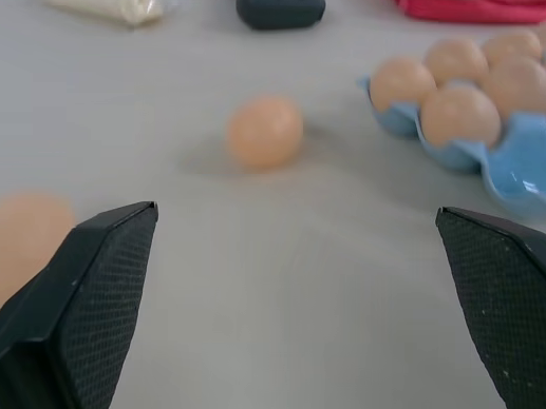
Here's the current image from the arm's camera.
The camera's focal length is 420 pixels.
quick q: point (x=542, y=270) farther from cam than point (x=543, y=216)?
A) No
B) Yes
A) No
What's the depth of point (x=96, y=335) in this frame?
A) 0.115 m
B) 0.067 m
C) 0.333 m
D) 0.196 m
B) 0.067 m
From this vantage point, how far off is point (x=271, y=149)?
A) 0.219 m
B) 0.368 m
A) 0.219 m
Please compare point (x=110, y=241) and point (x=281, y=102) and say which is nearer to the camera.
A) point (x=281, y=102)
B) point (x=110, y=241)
B) point (x=110, y=241)
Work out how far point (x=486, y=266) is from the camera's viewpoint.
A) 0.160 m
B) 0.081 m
B) 0.081 m
